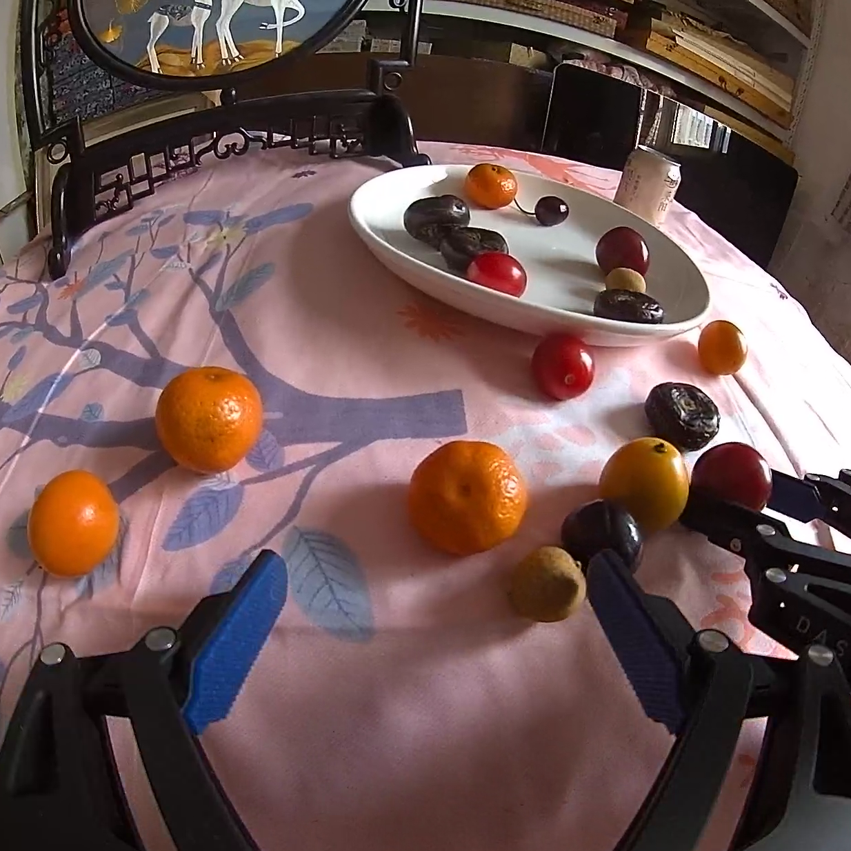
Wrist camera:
Compared to 68 millimeters, is the tangerine at (467, 493) wider? Answer yes or no.
Answer:
No.
Tell me the distance from the viewpoint to the white plate at (556, 256). In millimetres, please. Number only.
Answer:
283
Which object lies further away from the lens, the cherry tomato at (563, 365) or the tangerine at (467, 493)?
Answer:
cherry tomato
